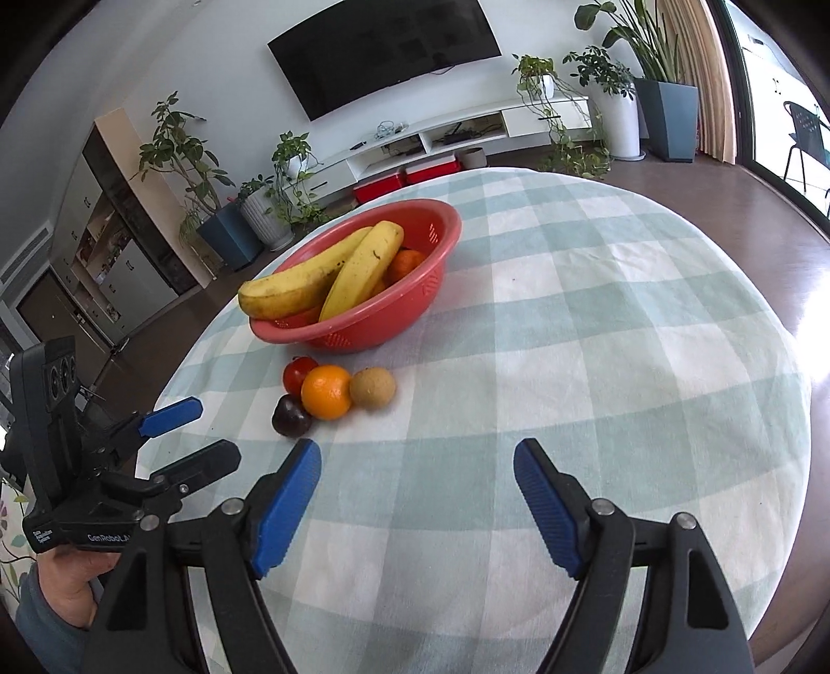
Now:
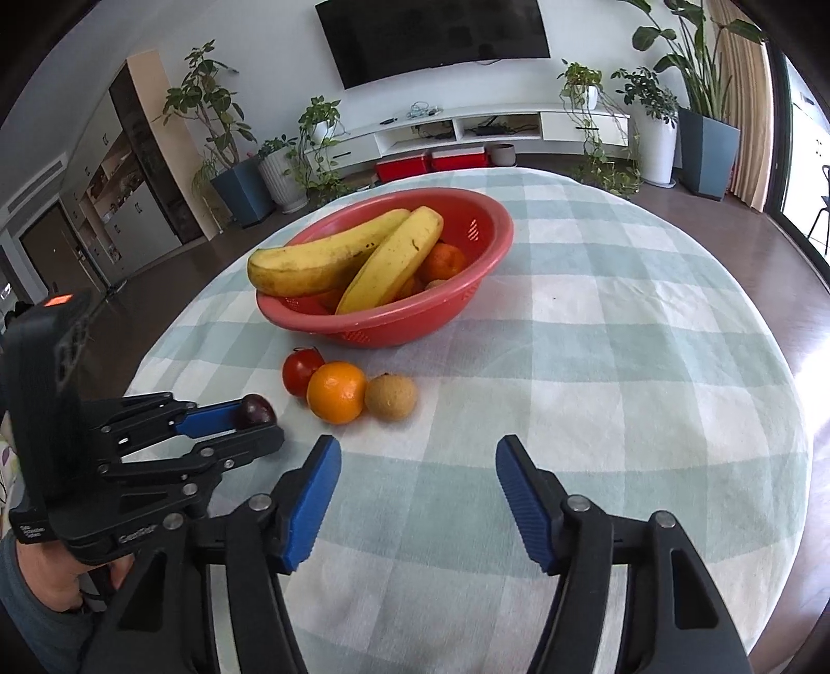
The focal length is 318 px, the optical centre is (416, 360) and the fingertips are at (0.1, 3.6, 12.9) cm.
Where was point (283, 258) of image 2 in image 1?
[267, 286]
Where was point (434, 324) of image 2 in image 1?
[405, 321]
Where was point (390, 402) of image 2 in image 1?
[370, 390]
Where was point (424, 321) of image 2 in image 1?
[392, 318]
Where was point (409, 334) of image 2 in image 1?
[384, 333]
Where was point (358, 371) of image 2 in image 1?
[342, 370]
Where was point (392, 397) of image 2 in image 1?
[371, 386]
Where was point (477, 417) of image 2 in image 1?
[450, 393]
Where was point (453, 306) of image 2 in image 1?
[416, 301]
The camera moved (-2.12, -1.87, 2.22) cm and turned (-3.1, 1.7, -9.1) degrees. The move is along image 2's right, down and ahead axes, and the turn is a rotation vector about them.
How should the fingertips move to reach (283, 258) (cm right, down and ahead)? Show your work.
Match in image 1: (267, 286)
Lens distortion: too large to triangulate
Depth by eye ≈ 18.7 cm
Right of the camera ≈ -8.7 cm
Down from the camera ≈ -6.6 cm
Offset = (right, down, depth) - fingertips = (-8.7, -6.6, 18.7) - (0.1, 3.6, 12.9) = (-8.8, -10.2, 5.8) cm
Between the fingers? no
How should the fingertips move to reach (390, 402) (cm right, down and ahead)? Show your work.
Match in image 1: (370, 390)
Lens distortion: small
With the camera's turn undone = (370, 390) rotated by (3.1, -1.7, 9.1) degrees = (358, 364)
Disparity in y = 364 - 402 = -38 px
Pixels from centre = 364 - 360 = 4 px
Depth = (focal length · move down - pixels from centre · move ahead) / disparity = (318 · (-1.87) - 4 · 2.22) / (-38) = (-594.66 - 8.88) / (-38) = -603.54 / (-38) = 15.9 cm
Right of the camera = (x - centre x) · depth / focal length = (390 - 416) · 15.9 / 318 = -1.3 cm
Down from the camera = (y - centre y) · depth / focal length = (402 - 360) · 15.9 / 318 = 2.1 cm
Offset = (right, down, depth) - fingertips = (-1.3, 2.1, 15.9) - (0.1, 3.6, 12.9) = (-1.4, -1.5, 3.0) cm
Between the fingers? no
